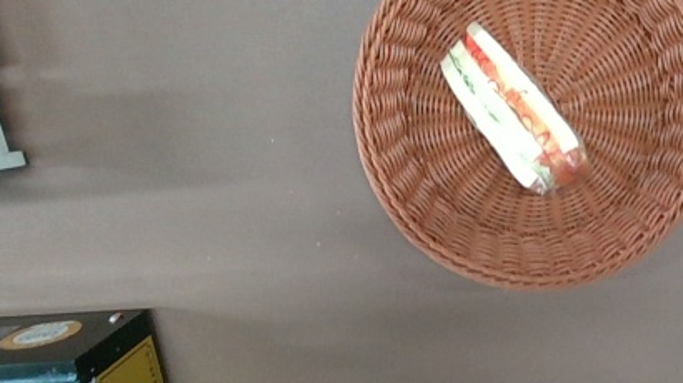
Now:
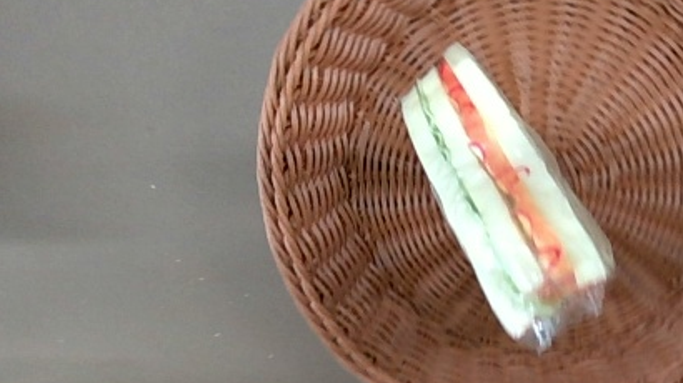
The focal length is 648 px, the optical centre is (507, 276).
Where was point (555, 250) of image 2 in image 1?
[547, 133]
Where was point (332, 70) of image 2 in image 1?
[395, 46]
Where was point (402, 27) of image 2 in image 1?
[436, 16]
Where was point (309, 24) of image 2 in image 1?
[383, 16]
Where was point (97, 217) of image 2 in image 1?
[234, 165]
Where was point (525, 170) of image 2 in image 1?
[525, 91]
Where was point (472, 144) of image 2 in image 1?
[490, 80]
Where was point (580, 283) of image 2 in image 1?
[564, 152]
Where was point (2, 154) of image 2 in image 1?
[171, 126]
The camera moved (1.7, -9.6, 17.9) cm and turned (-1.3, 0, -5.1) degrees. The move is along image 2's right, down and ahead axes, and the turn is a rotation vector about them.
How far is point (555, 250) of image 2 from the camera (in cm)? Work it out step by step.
Match in image 1: (547, 133)
Lens distortion: small
Corrected for the turn = (547, 133) rotated by (1.3, 0, 5.1) degrees = (560, 122)
Shift in y = 122 − 250 = -128 px
Pixels from centre = 122 − 276 = -154 px
Depth = (focal length × move down − pixels from centre × move ahead) / shift = (648 × (-9.6) − (-154) × 17.9) / (-128) = (-6220.8 − (-2756.6)) / (-128) = -3464.2 / (-128) = 27.1 cm
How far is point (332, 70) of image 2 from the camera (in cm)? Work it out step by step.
Match in image 1: (395, 46)
Lens distortion: small
Corrected for the turn = (395, 46) rotated by (1.3, 0, 5.1) degrees = (416, 20)
Shift in x = 416 − 332 = 84 px
Pixels from centre = 416 − 507 = -91 px
Depth = (focal length × move right − pixels from centre × move ahead) / shift = (648 × 1.7 − (-91) × 17.9) / 84 = (1101.6 − (-1628.9)) / 84 = 2730.5 / 84 = 32.5 cm
